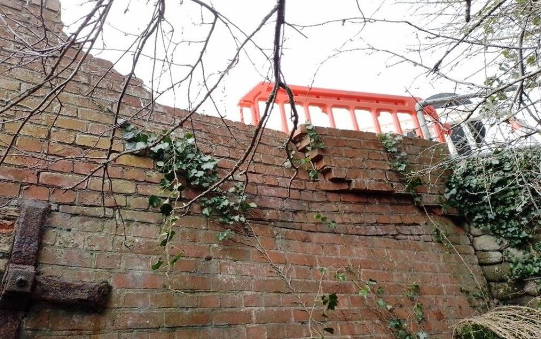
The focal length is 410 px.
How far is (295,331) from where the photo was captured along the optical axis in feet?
7.41

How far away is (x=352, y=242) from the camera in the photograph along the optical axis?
9.16 ft

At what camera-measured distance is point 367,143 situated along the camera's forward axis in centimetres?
326

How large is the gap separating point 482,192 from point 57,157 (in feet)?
9.49

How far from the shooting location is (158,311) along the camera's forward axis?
1974 millimetres

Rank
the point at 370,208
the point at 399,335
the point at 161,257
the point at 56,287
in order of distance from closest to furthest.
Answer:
the point at 56,287, the point at 161,257, the point at 399,335, the point at 370,208

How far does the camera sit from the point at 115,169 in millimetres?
2217

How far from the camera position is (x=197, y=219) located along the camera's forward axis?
2.34m

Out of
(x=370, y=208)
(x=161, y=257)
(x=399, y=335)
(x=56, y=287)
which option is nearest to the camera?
(x=56, y=287)

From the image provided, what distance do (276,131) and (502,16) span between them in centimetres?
157

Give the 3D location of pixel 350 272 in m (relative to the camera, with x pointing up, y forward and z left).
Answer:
(-0.66, 2.65, -0.51)

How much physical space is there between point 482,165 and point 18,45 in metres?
3.23

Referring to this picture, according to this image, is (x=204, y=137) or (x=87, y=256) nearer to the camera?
(x=87, y=256)

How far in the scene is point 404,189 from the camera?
3.20m

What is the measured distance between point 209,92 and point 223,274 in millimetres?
1097

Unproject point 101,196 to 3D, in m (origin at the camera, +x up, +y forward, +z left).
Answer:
(-0.14, 2.10, 0.86)

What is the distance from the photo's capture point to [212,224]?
93.7 inches

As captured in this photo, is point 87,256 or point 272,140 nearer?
point 87,256

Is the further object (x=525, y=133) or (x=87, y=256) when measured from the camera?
(x=525, y=133)

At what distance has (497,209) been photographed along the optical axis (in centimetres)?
326

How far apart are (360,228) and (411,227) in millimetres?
495

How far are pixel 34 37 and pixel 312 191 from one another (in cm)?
193

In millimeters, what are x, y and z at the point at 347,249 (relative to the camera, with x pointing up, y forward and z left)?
(-532, 2738, -515)
